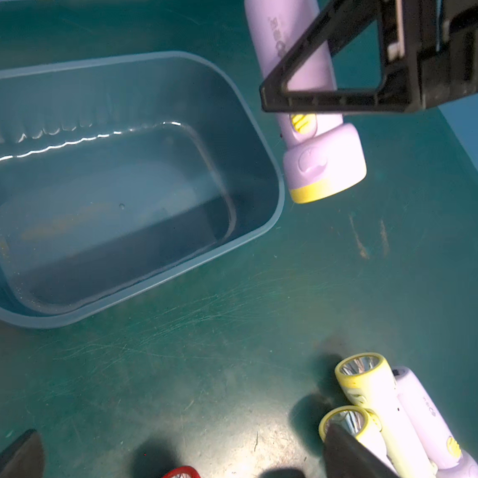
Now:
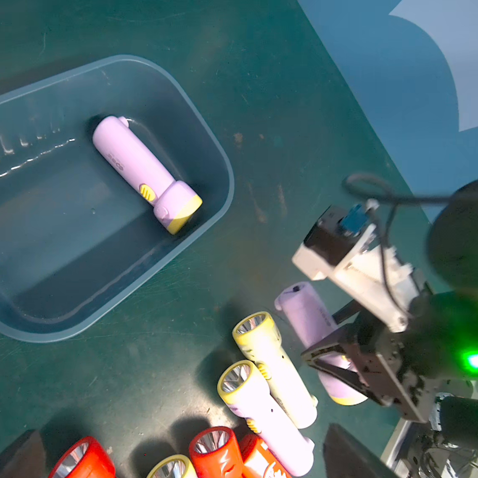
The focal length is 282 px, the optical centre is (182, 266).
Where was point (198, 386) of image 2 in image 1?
[295, 429]
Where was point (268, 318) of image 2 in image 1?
[382, 362]
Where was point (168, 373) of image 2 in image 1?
[264, 409]
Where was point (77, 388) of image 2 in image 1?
[174, 410]
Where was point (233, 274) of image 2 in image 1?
[333, 309]
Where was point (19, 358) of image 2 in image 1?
[122, 368]
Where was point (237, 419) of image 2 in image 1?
hidden
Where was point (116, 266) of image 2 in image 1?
[218, 285]
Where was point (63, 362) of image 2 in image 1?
[162, 379]
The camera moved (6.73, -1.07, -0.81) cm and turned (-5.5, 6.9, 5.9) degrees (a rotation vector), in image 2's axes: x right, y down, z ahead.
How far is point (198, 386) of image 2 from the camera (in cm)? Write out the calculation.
Match in image 1: (295, 429)
Lens distortion: small, but non-square pixels can throw off triangulation
Depth by eye ≈ 29.2 cm
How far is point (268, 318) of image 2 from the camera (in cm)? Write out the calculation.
Match in image 1: (382, 362)
Lens distortion: small, but non-square pixels can throw off triangulation
Depth by eye ≈ 28.6 cm
